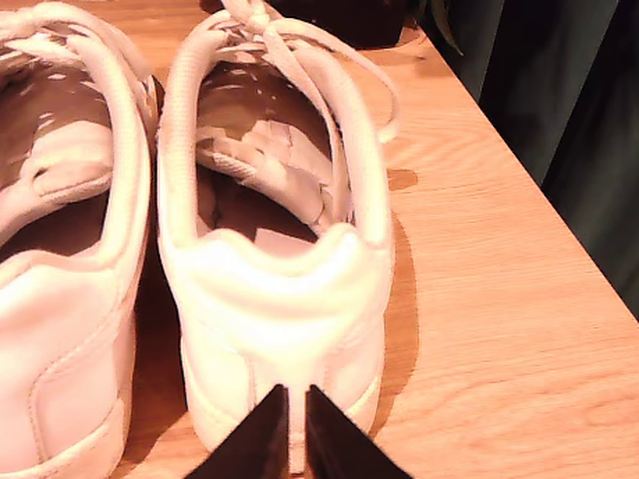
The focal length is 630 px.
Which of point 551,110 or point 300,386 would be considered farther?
point 551,110

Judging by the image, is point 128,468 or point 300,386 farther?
point 128,468

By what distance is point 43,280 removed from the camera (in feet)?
0.493

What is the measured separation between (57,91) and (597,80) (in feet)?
2.038

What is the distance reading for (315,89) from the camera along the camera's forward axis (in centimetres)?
24.1

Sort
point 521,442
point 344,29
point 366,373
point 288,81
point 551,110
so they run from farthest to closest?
1. point 551,110
2. point 344,29
3. point 288,81
4. point 521,442
5. point 366,373

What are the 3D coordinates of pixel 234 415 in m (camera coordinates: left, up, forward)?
(0.026, -0.055, 0.193)

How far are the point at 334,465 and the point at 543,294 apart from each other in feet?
0.728

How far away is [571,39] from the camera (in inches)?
24.31

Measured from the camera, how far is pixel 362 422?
0.691ft

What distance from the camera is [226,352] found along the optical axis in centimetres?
17.8

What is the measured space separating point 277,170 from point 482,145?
0.175 metres

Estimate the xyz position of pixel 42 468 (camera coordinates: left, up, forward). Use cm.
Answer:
(7.8, -6.5, 17.3)

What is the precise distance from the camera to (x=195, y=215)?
0.186 m

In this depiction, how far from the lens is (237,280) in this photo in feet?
0.536

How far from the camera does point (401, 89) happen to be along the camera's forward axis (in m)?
0.411

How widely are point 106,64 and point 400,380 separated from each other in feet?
0.520

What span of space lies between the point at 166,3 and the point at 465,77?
11.75 inches

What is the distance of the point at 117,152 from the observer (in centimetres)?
19.6

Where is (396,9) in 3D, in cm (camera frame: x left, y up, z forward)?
(-5.0, 15.1, 42.7)

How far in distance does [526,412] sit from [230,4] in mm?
191

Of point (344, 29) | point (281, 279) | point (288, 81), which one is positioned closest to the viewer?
point (281, 279)

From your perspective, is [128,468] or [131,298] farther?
[128,468]
